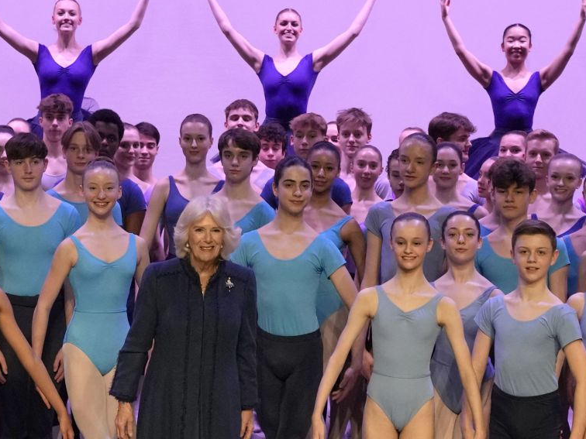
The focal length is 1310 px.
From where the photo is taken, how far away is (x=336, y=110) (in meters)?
8.41

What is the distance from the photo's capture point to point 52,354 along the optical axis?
16.4ft

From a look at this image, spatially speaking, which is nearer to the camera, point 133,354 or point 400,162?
point 133,354

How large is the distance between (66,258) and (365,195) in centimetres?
169

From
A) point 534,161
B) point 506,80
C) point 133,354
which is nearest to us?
point 133,354

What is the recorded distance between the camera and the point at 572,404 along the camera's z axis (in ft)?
17.4

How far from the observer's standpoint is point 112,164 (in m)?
4.73

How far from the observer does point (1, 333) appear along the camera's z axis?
480 centimetres

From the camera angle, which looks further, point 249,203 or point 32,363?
point 249,203

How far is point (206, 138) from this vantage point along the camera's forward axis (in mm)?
5514

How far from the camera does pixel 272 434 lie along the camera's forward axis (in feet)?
15.8

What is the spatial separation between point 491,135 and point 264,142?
1.54 meters

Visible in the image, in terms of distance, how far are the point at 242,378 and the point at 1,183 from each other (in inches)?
91.4

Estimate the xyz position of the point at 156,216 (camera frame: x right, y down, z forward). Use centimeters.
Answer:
(-57, -1, 545)

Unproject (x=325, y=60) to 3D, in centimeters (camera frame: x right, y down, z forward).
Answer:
(18, -87, 722)

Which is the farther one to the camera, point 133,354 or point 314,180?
point 314,180

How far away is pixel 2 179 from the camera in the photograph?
19.9ft

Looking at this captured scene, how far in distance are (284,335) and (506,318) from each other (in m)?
0.88

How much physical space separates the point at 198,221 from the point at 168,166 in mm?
4265

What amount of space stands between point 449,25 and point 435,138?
136cm

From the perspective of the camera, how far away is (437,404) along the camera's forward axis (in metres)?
4.66

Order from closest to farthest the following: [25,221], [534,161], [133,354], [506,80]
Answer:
1. [133,354]
2. [25,221]
3. [534,161]
4. [506,80]

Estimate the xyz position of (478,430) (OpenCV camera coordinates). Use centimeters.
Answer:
(59, 67, 418)
